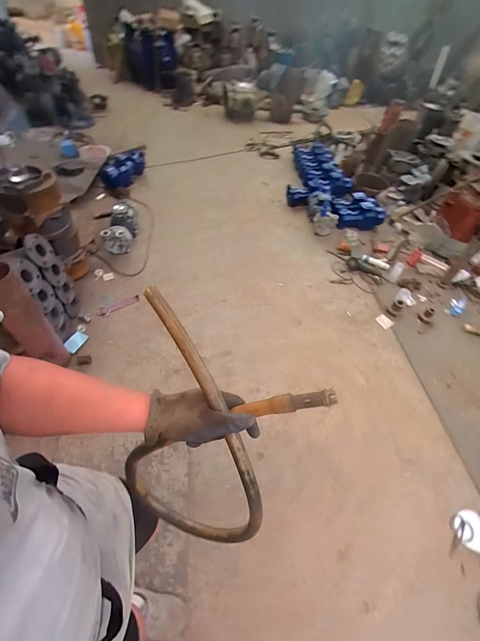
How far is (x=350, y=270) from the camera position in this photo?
2.635 metres

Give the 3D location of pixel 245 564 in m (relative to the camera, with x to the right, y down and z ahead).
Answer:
(0.023, 1.070, 1.302)

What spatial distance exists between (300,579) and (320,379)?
1.014 m

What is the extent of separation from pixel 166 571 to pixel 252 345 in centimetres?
127.0

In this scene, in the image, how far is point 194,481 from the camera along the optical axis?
1.485 meters

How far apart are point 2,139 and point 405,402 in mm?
3038

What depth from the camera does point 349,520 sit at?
1396 millimetres

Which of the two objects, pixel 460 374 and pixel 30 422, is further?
pixel 460 374

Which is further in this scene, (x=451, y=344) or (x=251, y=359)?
(x=451, y=344)

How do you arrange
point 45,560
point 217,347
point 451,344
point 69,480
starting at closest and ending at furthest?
point 45,560 < point 69,480 < point 217,347 < point 451,344

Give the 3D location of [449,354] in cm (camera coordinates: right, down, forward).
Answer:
(152.0, 24.6, 215.2)

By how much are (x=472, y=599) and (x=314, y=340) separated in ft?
4.722

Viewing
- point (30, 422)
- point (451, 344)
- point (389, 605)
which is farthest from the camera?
point (451, 344)

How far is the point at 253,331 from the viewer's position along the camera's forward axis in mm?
2142

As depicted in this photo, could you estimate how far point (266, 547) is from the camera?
4.439 feet

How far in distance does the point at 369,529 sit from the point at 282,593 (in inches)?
19.31

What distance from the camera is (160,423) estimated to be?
41.7cm

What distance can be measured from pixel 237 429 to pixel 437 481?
1.766m

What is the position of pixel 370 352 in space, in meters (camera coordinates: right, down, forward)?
(0.926, 0.230, 2.106)

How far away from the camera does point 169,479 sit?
147.4 cm

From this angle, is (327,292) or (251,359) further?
(327,292)

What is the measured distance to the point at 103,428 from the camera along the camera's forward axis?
0.435 m

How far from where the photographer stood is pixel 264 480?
5.041ft
